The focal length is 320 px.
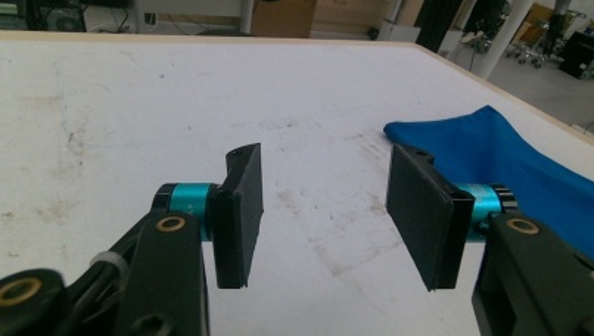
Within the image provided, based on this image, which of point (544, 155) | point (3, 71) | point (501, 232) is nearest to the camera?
point (501, 232)

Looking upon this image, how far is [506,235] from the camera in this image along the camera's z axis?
66 millimetres

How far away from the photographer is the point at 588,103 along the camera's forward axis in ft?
9.665

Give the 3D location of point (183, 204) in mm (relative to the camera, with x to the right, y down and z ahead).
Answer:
(-28, 9, 80)

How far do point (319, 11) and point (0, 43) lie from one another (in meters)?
2.580

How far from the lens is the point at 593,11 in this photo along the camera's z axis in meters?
3.335

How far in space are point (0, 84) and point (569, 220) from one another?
20.50 inches

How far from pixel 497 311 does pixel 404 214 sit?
0.115 ft

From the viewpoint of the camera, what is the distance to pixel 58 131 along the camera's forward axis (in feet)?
0.800

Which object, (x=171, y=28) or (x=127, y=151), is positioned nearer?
(x=127, y=151)

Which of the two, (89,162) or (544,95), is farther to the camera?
(544,95)

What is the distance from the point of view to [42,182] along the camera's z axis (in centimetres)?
20.5

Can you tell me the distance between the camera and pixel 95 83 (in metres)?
0.305

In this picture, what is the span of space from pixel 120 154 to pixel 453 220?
0.237 meters

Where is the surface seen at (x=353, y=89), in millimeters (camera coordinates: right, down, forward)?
(74, -105, 423)

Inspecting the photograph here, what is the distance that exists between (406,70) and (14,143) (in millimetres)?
511

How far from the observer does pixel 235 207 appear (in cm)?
7.7

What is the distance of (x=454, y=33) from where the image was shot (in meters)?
2.302

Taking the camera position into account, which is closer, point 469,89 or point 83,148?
point 83,148

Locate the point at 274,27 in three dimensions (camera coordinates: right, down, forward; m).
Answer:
(-0.157, -0.997, 2.256)

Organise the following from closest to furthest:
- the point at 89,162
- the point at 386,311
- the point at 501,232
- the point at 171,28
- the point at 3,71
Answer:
the point at 501,232 → the point at 386,311 → the point at 89,162 → the point at 3,71 → the point at 171,28

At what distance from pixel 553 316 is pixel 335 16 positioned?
2975mm

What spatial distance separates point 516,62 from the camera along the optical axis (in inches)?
140.87
